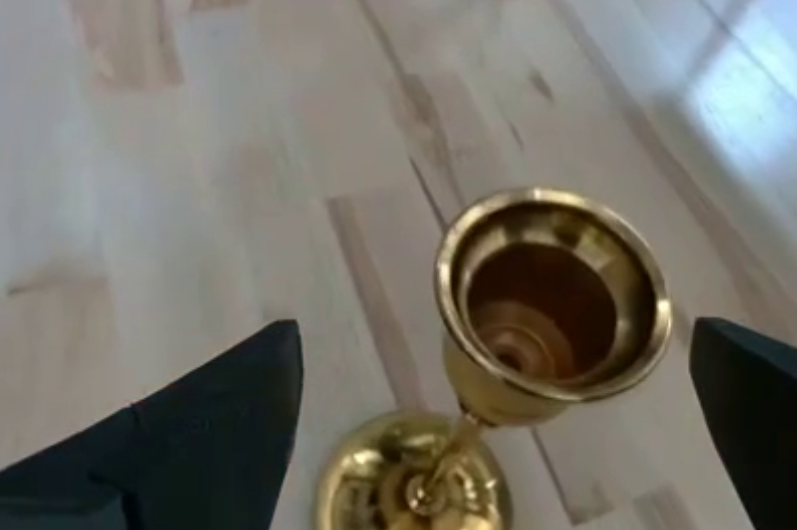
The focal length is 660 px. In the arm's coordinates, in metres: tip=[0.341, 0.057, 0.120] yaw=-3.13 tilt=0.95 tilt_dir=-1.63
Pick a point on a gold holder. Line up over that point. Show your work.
Gold holder: at (396, 518)
Going straight down, the gripper lands at: (442, 509)
Gap right in the image ~ -0.014 m
Gap up in the image ~ -0.003 m
Image right, in the arm's axes = (cos(yaw), sin(yaw)) = (cos(-3.13), sin(-3.13)) = (-1.000, -0.012)
Image up, in the arm's axes = (-sin(yaw), cos(yaw)) = (0.012, -1.000)
Move = gap right * image right + gap up * image up = -0.014 * (-1.000, -0.012) + (-0.003) * (0.012, -1.000) = (0.014, 0.003) m
Target = tip + move = (0.341, 0.057) + (0.014, 0.003) = (0.355, 0.060) m
Distance to move = sqrt(0.014**2 + 0.003**2) = 0.014 m
Lined up before the move (within 0.02 m)? 0.014 < 0.02, so yes
